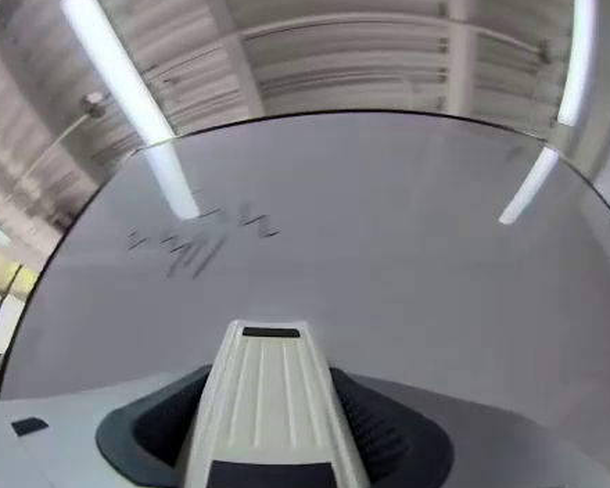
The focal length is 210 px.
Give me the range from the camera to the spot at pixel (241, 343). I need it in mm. 95 mm
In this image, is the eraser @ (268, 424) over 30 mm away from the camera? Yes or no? yes
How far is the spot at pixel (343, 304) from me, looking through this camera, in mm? 143 mm
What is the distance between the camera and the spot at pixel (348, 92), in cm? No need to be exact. 138 cm
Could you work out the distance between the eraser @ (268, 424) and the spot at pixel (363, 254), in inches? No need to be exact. 5 in
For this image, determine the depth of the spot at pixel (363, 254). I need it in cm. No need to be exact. 17 cm
